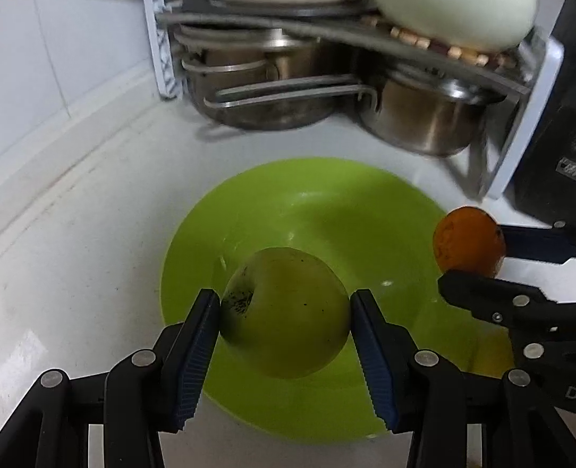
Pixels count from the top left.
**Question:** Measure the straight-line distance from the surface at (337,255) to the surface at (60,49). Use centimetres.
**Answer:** 33.9

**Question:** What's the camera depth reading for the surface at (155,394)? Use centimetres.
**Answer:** 6.7

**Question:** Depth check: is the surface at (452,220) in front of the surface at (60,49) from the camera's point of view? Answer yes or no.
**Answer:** yes

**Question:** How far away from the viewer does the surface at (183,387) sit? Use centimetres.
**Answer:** 7.1

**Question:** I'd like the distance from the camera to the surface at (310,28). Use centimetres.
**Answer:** 23.2

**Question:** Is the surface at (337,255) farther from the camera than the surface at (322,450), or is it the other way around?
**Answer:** surface at (337,255)

